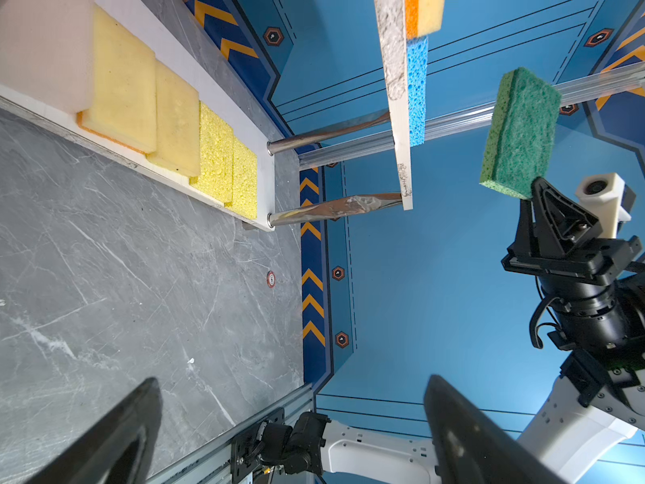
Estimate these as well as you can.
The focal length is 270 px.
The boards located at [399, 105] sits 0.230 m from the camera.
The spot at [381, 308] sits 0.858 m from the camera.
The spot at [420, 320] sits 0.820 m from the camera.
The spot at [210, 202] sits 0.403 m from the camera.
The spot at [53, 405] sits 0.240 m from the camera.
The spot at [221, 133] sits 0.410 m from the camera.
